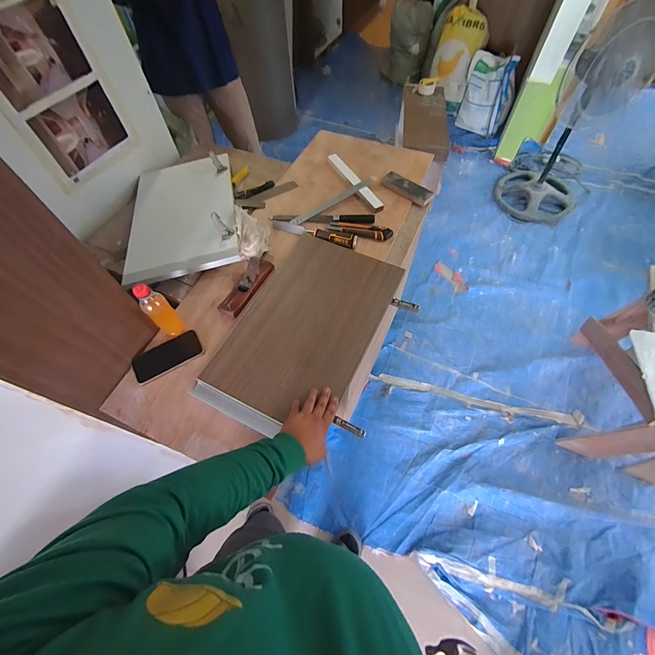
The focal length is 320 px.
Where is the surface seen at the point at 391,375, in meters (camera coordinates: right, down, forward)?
(0.311, 0.236, 1.566)

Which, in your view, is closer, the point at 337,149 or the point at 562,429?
the point at 337,149

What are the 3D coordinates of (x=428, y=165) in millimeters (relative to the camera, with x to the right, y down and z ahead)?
(353, -568, 1120)

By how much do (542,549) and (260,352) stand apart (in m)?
1.27

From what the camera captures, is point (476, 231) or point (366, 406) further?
point (476, 231)

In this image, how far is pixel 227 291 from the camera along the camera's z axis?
89.5 cm

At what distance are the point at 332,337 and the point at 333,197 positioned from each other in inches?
21.15

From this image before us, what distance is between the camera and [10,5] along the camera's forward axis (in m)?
0.72

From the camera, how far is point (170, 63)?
131.3cm

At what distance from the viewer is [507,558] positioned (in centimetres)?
115.2

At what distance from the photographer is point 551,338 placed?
163.7 centimetres

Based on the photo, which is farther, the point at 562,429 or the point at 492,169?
the point at 492,169

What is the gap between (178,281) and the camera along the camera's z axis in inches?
35.82

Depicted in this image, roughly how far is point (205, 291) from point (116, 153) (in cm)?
63.3

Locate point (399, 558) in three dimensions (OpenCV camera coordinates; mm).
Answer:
(262, 844, 1168)

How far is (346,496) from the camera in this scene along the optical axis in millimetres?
1304

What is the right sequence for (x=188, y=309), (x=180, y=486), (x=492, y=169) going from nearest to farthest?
(x=180, y=486)
(x=188, y=309)
(x=492, y=169)

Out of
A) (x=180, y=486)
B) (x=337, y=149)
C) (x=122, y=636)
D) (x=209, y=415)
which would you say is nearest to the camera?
(x=122, y=636)

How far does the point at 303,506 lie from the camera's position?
1.28m

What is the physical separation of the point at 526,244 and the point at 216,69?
1.93 metres

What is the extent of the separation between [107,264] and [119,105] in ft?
1.65

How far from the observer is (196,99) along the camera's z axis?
1.43 metres

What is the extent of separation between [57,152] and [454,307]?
172.9cm
